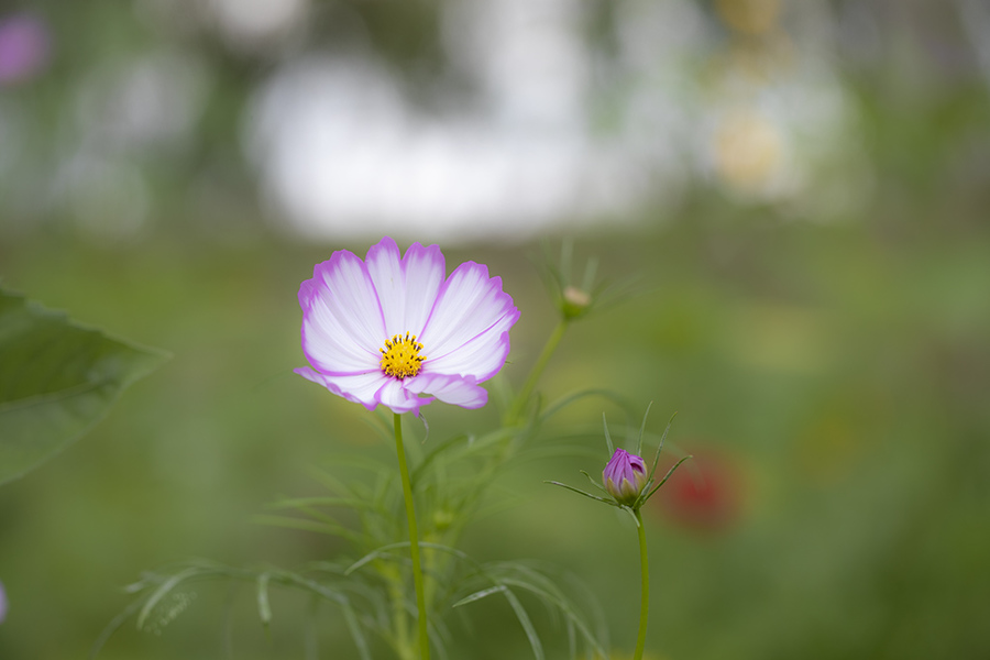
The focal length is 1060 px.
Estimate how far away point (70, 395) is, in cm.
28.5
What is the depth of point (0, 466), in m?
0.271
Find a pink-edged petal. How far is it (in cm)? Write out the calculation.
Position in the image: (341, 316)
Edge pixels: (337, 252), (344, 373)
Size in pixels = √((344 - 337)² + (373 - 252)²) = 121 px
True size ≈ 3.6 cm
Depth = focal length × true size / size in pixels = 1060 × 3.6 / 121 = 31.5 cm
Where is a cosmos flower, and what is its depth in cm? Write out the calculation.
Position in the image: (405, 327)
Edge pixels: (304, 318), (508, 338)
Size in pixels = √((508 - 304)² + (338 - 318)²) = 205 px
True size ≈ 6.3 cm
Depth = focal length × true size / size in pixels = 1060 × 6.3 / 205 = 32.6 cm
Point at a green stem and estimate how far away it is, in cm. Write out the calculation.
Position in the image: (536, 373)
Edge pixels: (508, 422), (564, 320)
Size in pixels = √((564 - 508)² + (422 - 320)²) = 116 px
True size ≈ 3.8 cm
Depth = focal length × true size / size in pixels = 1060 × 3.8 / 116 = 34.7 cm
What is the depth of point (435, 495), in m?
0.377
